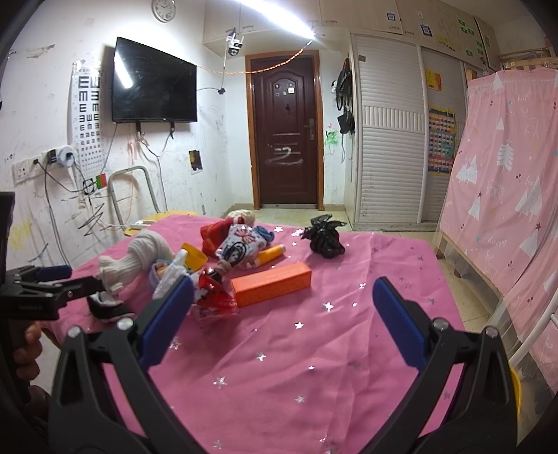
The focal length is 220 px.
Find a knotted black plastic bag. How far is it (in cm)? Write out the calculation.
Position in the image: (322, 235)
Edges: (317, 253), (335, 220)
Apparent size = √((335 − 317)² + (253 − 220)²) = 38 px
Real size ≈ 5.8 cm
Distance from the camera = focal length × real size ÷ apparent size = 220 × 5.8 ÷ 38 = 33.6 cm
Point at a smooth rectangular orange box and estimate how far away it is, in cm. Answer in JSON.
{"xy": [274, 283], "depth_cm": 22.5}
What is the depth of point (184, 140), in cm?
162.9
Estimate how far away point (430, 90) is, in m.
1.488
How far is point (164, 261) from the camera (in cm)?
23.1
